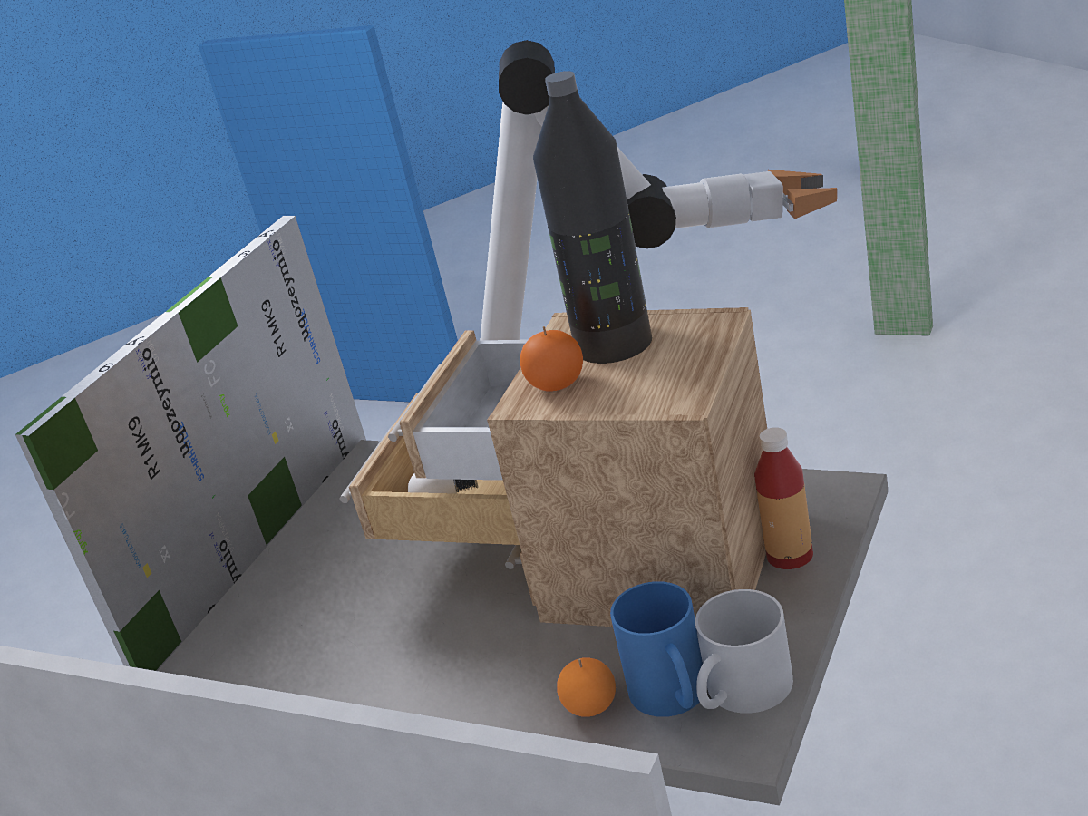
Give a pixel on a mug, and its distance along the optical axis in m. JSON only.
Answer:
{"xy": [660, 655], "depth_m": 1.382}

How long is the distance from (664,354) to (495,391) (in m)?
0.27

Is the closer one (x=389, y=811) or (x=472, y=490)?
(x=389, y=811)

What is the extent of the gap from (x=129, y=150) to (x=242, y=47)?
3.786 feet

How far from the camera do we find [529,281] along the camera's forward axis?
4076mm

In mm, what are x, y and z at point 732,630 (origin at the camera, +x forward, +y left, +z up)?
(1459, -199, -236)

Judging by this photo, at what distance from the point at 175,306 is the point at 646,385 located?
61.6 cm

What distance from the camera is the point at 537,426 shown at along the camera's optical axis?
144.0 cm

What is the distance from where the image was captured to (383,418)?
11.642ft

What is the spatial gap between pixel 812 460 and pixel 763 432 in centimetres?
151.2

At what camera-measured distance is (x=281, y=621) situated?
1.70 m

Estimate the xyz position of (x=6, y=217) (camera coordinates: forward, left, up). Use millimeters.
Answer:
(4087, 1594, 566)

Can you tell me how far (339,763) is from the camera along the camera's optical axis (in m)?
1.12

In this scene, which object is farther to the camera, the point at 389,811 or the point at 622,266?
the point at 622,266

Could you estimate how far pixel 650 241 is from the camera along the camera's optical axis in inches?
63.44

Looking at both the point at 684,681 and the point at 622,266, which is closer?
the point at 684,681

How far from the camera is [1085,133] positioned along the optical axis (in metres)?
4.17

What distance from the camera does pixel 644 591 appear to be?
144.2cm
